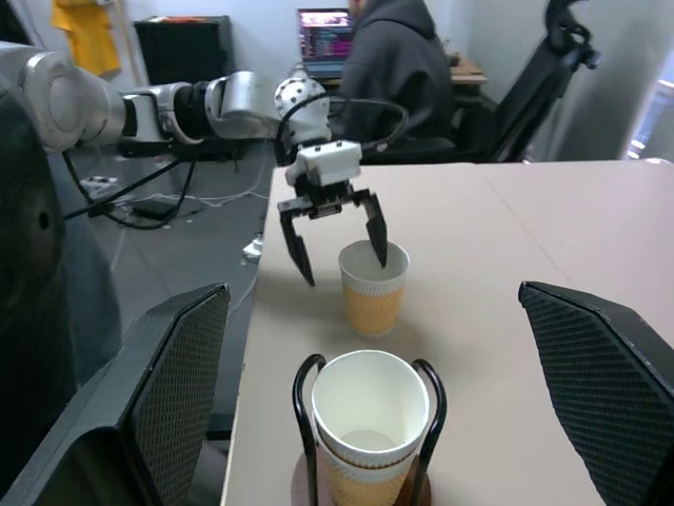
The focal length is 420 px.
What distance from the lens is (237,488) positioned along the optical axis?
30.9cm

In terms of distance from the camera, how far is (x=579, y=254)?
0.567 meters

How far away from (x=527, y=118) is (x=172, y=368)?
133.1cm

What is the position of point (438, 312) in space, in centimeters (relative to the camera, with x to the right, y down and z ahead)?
(12.1, 6.6, 46.4)

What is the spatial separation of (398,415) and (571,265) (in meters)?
0.387

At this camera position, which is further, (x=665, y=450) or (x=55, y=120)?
(x=55, y=120)

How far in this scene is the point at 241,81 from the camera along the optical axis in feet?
1.347

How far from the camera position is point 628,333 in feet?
0.232

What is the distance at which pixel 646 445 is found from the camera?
0.064m

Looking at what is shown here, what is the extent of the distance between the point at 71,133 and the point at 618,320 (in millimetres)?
402

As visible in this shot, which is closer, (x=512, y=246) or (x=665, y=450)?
(x=665, y=450)

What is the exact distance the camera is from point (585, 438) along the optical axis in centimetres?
7.8

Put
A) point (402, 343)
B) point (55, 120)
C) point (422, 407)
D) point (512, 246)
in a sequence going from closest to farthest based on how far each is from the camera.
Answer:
1. point (422, 407)
2. point (55, 120)
3. point (402, 343)
4. point (512, 246)

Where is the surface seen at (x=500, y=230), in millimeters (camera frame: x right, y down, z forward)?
(254, -35, 618)

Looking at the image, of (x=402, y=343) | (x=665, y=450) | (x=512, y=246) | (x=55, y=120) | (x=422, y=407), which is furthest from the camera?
(x=512, y=246)

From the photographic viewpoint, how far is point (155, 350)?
0.068 metres

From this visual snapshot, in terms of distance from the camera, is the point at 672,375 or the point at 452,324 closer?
the point at 672,375

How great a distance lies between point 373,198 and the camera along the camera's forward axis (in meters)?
0.419

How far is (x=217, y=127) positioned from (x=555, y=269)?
0.451 meters

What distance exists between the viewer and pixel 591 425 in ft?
0.250

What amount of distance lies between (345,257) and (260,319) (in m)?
0.120

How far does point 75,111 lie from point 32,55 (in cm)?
4.7

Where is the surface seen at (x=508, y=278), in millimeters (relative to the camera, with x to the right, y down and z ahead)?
(223, 32, 520)
